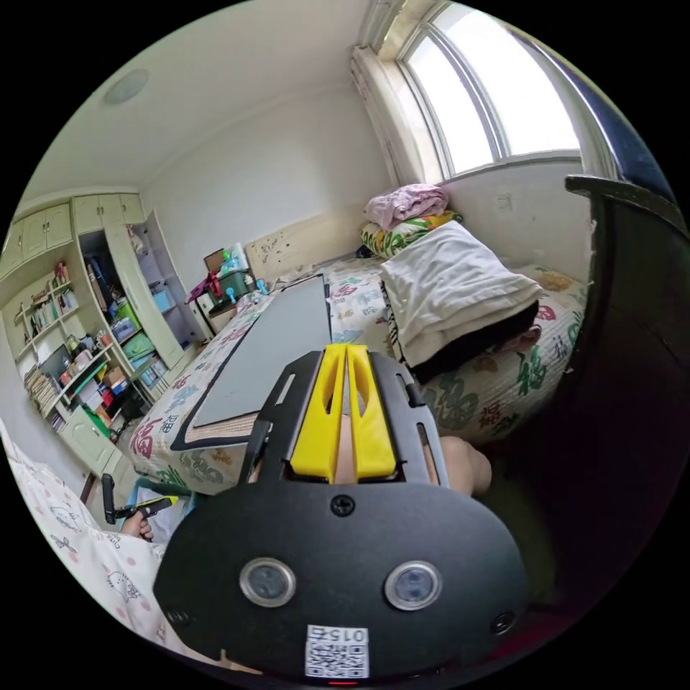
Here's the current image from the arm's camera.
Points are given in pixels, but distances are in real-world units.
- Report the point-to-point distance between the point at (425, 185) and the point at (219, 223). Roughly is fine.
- Roughly 2.4 metres in a straight line.
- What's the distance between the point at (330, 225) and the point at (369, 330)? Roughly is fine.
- I'd say 2.1 metres.
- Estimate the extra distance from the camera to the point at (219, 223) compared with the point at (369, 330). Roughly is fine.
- By about 1.3 metres.
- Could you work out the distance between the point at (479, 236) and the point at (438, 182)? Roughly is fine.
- Somewhere around 0.6 metres.
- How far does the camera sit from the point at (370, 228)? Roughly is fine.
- 1.8 metres.
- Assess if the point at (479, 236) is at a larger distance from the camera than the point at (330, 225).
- No.
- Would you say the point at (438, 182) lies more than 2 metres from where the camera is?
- No.
